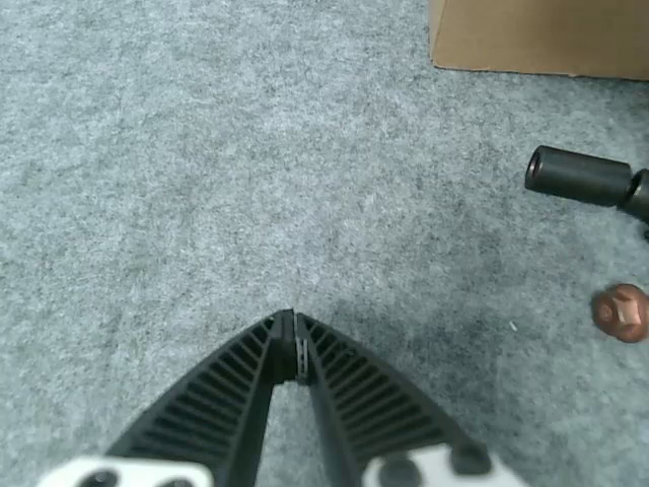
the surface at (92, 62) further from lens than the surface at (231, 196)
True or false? True.
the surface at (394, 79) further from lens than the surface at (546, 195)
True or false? True.
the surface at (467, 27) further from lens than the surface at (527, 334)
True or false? True.
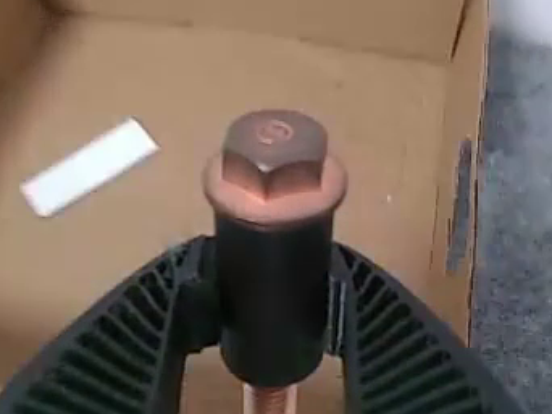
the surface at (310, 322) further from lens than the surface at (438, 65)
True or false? False.
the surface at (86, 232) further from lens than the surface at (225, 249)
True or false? True.
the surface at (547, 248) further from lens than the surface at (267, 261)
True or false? True.
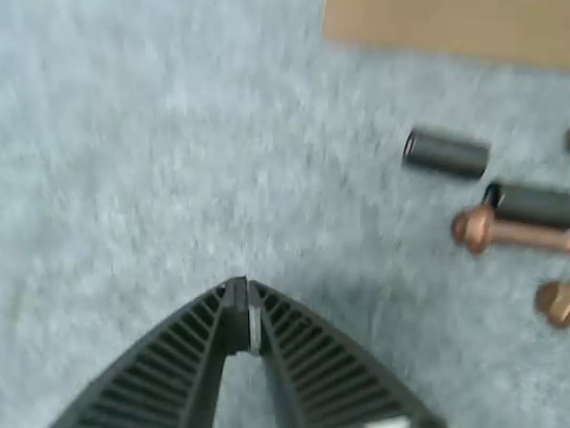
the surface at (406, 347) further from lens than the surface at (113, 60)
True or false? False.
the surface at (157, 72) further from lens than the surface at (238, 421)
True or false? True.
